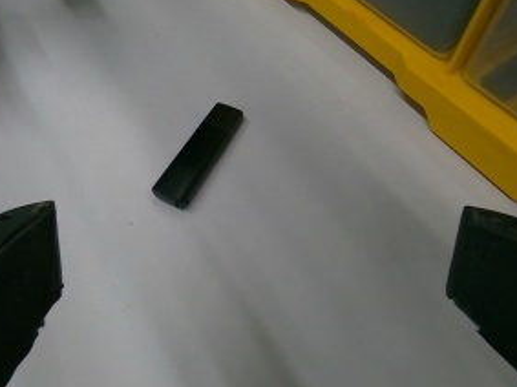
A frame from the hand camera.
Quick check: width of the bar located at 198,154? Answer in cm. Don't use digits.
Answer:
Two centimetres
